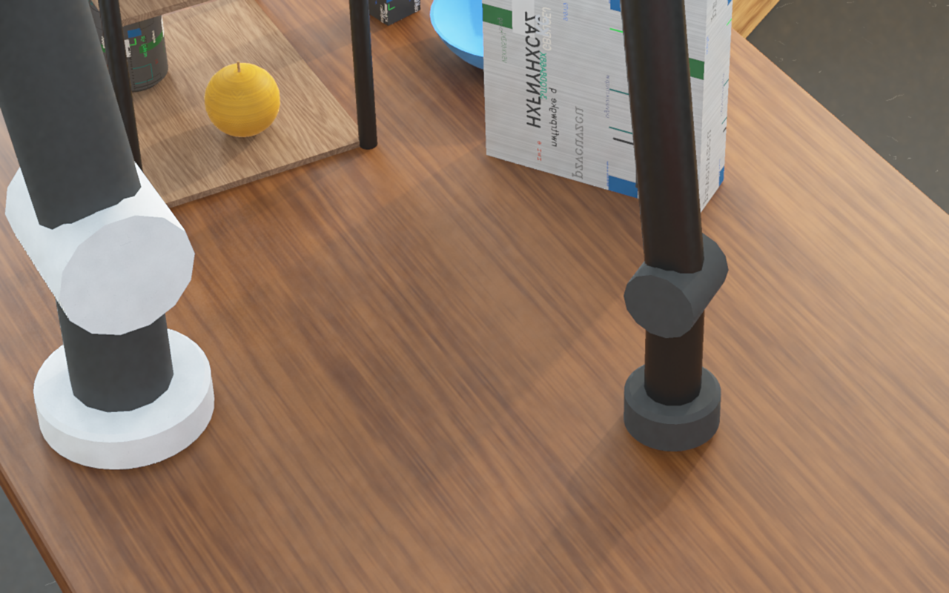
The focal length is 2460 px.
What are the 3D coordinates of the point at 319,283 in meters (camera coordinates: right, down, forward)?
(-0.123, -0.010, 1.950)

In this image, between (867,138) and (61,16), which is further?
(867,138)

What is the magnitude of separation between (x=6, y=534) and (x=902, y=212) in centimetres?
129.5

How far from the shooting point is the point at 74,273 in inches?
65.76

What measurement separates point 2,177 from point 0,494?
36.67 inches

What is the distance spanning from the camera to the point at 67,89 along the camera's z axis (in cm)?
160.1

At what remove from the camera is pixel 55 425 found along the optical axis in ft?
5.855

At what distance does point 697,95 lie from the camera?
192.8 cm

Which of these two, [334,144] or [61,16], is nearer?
[61,16]

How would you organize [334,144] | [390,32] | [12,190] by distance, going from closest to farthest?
[12,190], [334,144], [390,32]

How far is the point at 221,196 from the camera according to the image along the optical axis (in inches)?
80.32

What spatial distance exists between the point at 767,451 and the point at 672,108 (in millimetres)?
304

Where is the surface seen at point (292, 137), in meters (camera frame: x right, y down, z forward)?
(-0.155, -0.135, 2.091)

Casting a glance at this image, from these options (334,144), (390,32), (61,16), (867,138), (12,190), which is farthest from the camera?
(867,138)

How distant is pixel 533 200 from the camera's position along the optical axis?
2025mm

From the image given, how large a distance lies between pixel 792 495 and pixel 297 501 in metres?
0.354

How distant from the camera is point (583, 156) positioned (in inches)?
79.64

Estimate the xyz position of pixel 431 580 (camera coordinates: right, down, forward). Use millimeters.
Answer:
(-30, 196, 1701)

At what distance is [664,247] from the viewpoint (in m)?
1.688

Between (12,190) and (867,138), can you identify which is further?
(867,138)

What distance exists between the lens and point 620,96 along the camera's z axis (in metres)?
1.965

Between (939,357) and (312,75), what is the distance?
24.61 inches

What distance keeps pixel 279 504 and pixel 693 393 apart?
309mm
